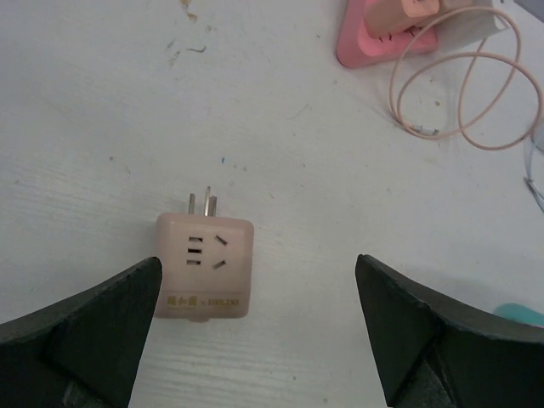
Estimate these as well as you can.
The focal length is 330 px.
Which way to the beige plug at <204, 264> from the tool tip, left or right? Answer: Left
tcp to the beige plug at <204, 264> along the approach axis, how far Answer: About 17 mm
